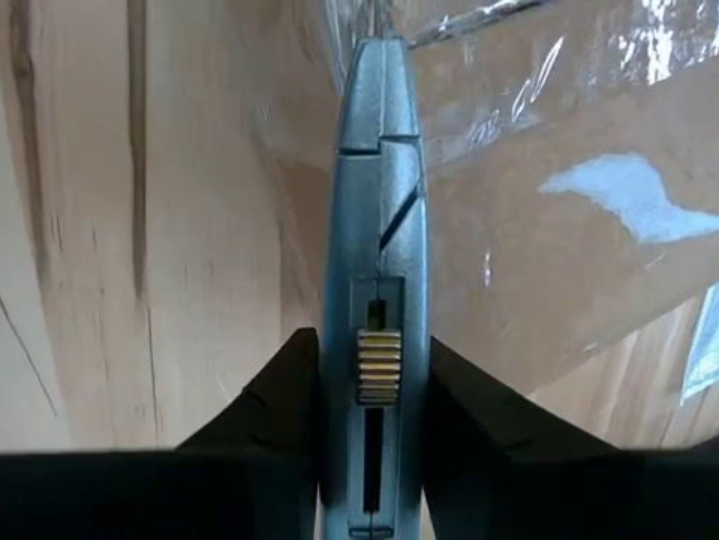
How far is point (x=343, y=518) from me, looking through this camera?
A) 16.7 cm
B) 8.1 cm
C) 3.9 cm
B) 8.1 cm
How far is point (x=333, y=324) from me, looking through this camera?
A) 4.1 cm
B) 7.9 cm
B) 7.9 cm
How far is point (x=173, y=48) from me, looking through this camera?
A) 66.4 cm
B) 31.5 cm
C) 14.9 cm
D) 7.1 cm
C) 14.9 cm
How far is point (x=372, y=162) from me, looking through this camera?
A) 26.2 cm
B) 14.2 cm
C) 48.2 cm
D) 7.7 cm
D) 7.7 cm
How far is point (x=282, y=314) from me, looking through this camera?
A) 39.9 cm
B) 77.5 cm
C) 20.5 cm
C) 20.5 cm
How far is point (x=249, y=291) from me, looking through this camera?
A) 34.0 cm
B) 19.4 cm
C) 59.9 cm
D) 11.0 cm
B) 19.4 cm
